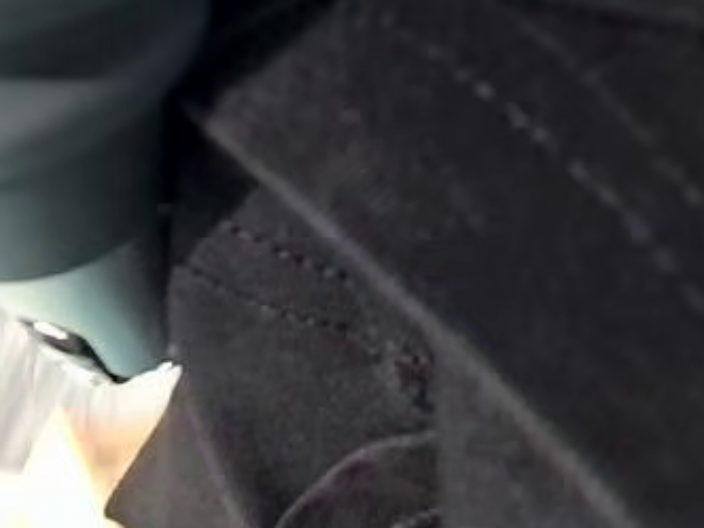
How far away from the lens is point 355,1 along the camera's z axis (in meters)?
0.067

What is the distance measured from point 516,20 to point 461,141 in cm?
1.7

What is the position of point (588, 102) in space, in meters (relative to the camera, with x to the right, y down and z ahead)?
(0.024, -0.017, 0.066)

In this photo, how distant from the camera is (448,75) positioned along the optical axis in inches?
2.52

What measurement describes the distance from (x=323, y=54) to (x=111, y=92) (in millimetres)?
22

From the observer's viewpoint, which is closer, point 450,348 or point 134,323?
point 450,348

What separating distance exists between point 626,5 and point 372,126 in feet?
0.114

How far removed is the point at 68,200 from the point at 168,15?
2.3 cm

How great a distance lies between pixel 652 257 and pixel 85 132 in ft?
0.188

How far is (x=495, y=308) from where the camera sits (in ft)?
0.189

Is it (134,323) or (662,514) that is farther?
(134,323)

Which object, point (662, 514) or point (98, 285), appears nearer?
point (662, 514)

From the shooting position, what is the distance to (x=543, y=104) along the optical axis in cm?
6.4

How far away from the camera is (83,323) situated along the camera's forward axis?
0.082 meters

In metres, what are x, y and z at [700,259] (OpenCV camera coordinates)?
(0.034, 0.000, 0.063)

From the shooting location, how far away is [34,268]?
76 mm

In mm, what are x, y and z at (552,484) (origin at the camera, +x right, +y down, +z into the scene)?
(17, 19, 57)

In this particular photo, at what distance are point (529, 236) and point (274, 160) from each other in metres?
0.026

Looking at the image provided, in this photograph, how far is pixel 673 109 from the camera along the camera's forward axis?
0.221ft

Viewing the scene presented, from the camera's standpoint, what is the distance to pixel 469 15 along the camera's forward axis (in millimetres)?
67

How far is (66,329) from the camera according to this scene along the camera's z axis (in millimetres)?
83
